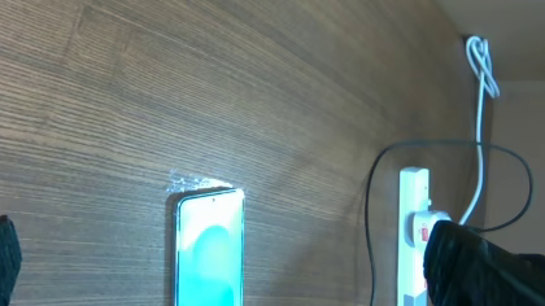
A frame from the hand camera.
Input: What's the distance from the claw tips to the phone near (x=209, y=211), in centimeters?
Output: 25.2 cm.
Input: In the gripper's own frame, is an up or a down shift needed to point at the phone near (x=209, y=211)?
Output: Down.
